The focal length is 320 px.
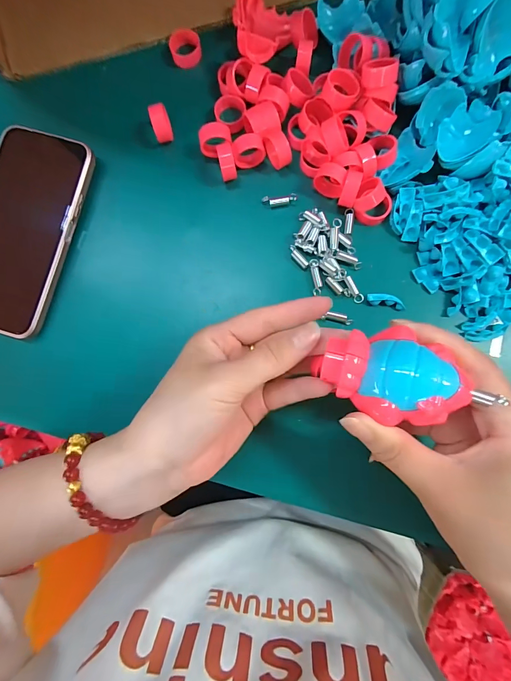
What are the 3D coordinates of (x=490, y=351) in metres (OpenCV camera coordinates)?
(0.180, 0.009, 0.247)

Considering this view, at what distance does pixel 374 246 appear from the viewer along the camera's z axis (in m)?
0.257

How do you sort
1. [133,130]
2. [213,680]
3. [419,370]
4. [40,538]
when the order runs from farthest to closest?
1. [133,130]
2. [40,538]
3. [213,680]
4. [419,370]

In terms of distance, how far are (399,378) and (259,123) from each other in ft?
0.708

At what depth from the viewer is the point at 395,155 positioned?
250 millimetres

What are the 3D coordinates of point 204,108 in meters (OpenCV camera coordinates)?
(-0.043, -0.197, 0.275)

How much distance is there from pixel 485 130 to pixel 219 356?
0.254m

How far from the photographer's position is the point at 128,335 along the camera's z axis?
290mm

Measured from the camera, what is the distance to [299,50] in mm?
249

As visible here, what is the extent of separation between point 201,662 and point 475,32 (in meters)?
0.436

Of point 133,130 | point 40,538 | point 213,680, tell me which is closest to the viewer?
point 213,680

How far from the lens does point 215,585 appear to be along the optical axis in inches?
9.25

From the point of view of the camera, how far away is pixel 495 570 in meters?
0.170

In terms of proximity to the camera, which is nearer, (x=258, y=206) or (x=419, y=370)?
(x=419, y=370)

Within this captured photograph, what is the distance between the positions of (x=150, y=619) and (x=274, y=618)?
8.1 cm

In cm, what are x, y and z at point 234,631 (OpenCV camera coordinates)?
(-1.3, 18.5, 20.5)

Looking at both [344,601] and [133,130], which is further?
[133,130]

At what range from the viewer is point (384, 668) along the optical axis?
7.29 inches

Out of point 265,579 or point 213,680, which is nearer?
point 213,680

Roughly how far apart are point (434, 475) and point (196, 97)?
0.327 m

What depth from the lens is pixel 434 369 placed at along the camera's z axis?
0.490 ft

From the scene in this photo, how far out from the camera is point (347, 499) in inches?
9.02

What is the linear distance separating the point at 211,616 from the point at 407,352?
0.210 meters
